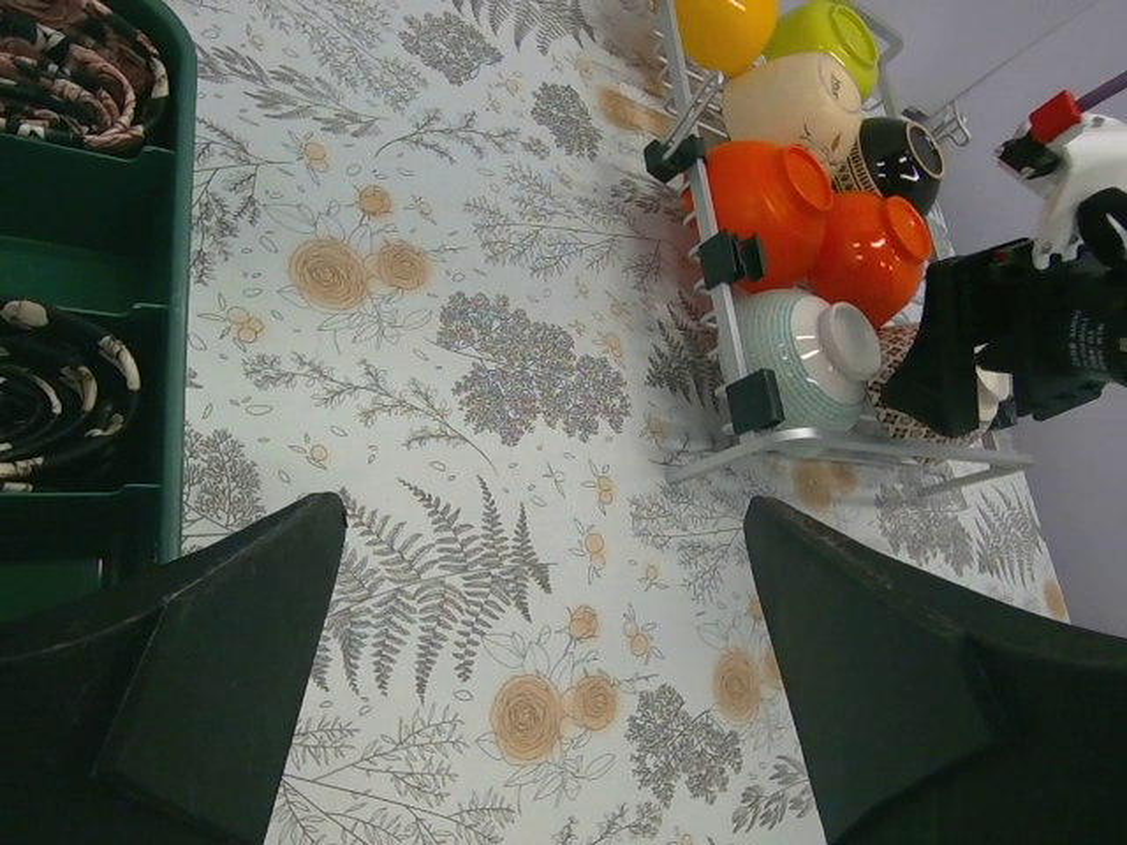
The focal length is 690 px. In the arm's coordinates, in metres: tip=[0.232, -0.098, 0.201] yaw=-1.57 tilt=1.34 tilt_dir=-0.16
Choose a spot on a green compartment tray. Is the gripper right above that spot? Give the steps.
Green compartment tray: at (95, 227)
Spot straight below the gripper: (300, 616)
Error right in the picture ≈ -0.107 m
Error up in the picture ≈ 0.137 m
Picture right, in the arm's axes = (cos(yaw), sin(yaw)) = (cos(-1.57), sin(-1.57)) = (0.001, -1.000)
Picture up, in the arm's axes = (-sin(yaw), cos(yaw)) = (1.000, 0.001)
Move = error right × picture right + error up × picture up = -0.107 × (0.001, -1.000) + 0.137 × (1.000, 0.001) = (0.137, 0.107) m
Goal = tip + move = (0.232, -0.098) + (0.137, 0.107) = (0.369, 0.009) m
Length of the move = √(0.137² + 0.107²) = 0.174 m
Lined up (within 0.02 m)? 0.174 ≥ 0.02, so no
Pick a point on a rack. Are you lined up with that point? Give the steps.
Rack: at (678, 154)
Spot straight below the gripper: (300, 616)
Error right in the picture ≈ 0.174 m
Error up in the picture ≈ 0.294 m
Picture right, in the arm's axes = (cos(yaw), sin(yaw)) = (cos(-1.57), sin(-1.57)) = (0.001, -1.000)
Picture up, in the arm's axes = (-sin(yaw), cos(yaw)) = (1.000, 0.001)
Move = error right × picture right + error up × picture up = 0.174 × (0.001, -1.000) + 0.294 × (1.000, 0.001) = (0.294, -0.174) m
Goal = tip + move = (0.232, -0.098) + (0.294, -0.174) = (0.526, -0.272) m
Length of the move = √(0.294² + (-0.174)²) = 0.342 m
Lined up (within 0.02 m)? 0.342 ≥ 0.02, so no
